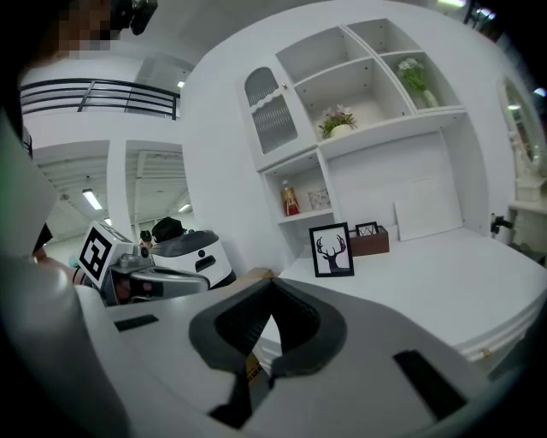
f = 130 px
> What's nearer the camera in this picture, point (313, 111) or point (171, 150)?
point (313, 111)
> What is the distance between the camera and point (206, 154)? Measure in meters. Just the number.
1.200
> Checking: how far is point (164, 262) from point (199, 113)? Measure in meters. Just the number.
1.667
